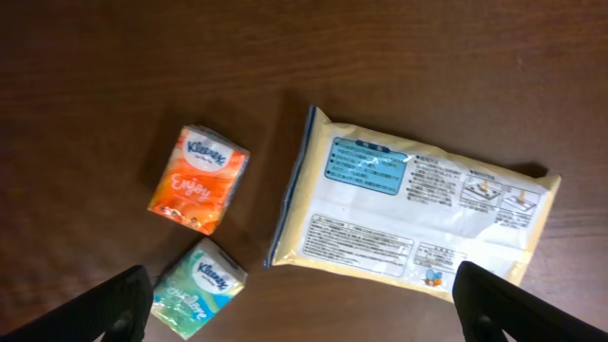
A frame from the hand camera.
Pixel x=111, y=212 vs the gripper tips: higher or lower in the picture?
Higher
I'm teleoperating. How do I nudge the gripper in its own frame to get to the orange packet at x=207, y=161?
Left 7.3cm, down 2.4cm, forward 14.2cm
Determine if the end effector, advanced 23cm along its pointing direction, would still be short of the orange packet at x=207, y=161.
No
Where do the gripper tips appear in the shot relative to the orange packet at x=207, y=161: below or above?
Below
